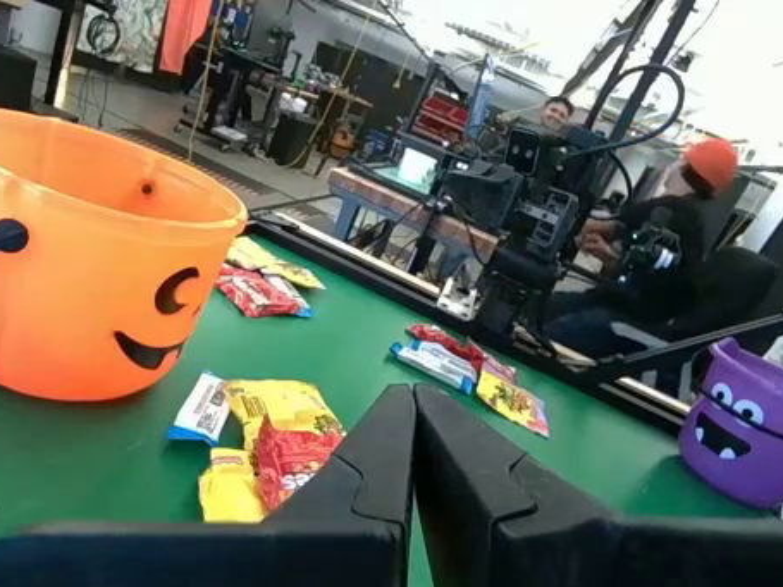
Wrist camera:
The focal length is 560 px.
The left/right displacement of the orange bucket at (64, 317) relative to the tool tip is 0.167 metres left.
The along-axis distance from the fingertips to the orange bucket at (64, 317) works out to 0.174 metres.
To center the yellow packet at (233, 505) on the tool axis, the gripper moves 0.082 metres left and 0.143 metres down.
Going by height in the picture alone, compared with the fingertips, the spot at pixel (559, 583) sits lower.
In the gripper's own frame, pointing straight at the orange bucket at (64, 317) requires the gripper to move down.
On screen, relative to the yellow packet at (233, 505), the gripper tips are higher.
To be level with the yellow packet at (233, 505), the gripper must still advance 0.150 metres.
